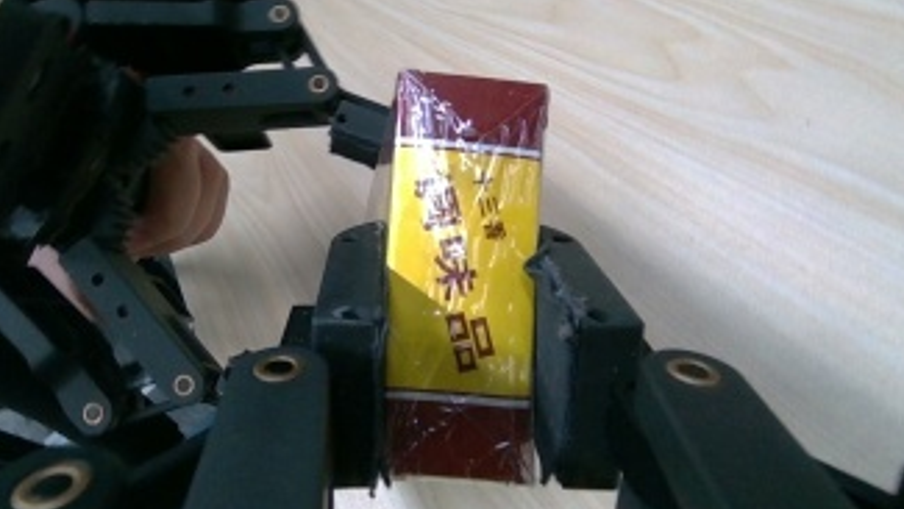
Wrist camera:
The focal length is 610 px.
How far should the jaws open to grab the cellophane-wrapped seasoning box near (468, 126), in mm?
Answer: 21 mm
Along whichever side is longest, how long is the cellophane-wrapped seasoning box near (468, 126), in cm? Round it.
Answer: 6 cm
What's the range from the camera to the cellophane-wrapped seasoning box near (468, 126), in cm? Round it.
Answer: 9 cm
